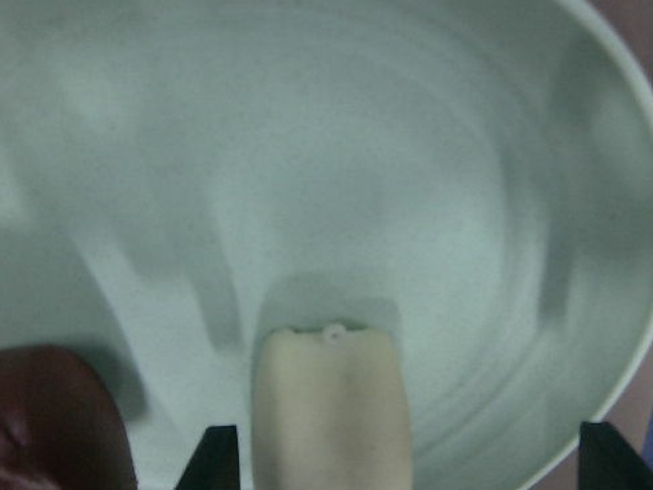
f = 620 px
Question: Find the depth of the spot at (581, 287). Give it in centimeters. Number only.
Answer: 16.2

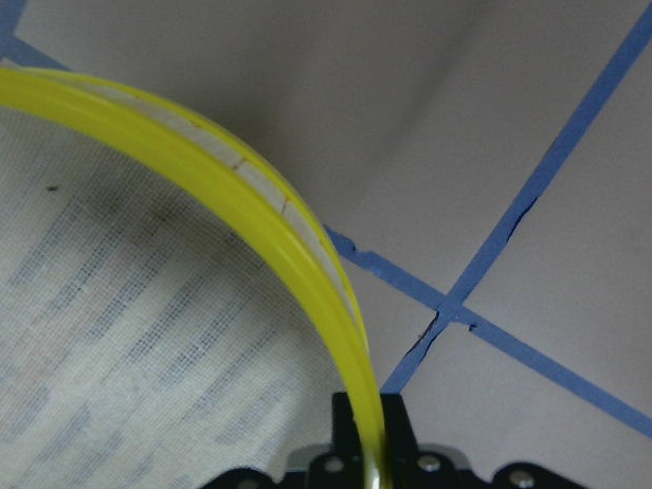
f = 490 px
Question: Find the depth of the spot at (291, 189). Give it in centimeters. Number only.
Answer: 15.9

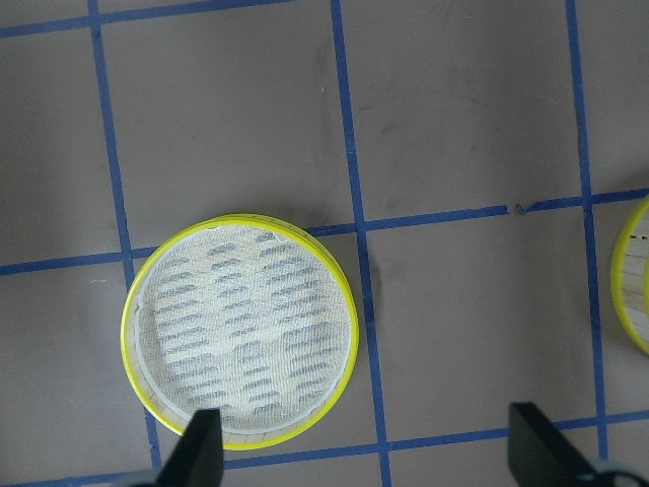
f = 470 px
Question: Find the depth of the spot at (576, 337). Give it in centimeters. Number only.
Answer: 49.9

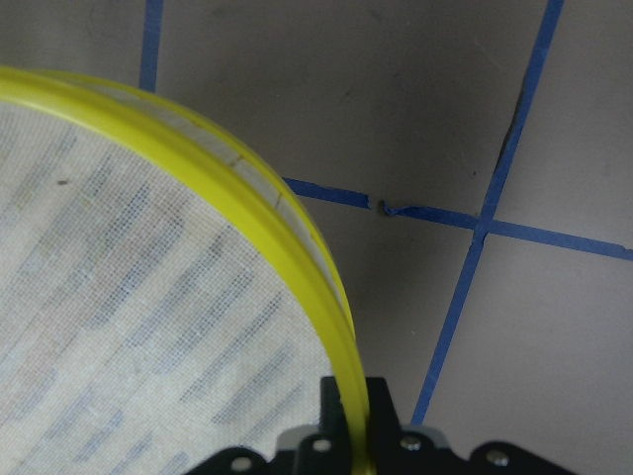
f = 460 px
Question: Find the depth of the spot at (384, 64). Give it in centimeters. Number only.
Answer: 28.7

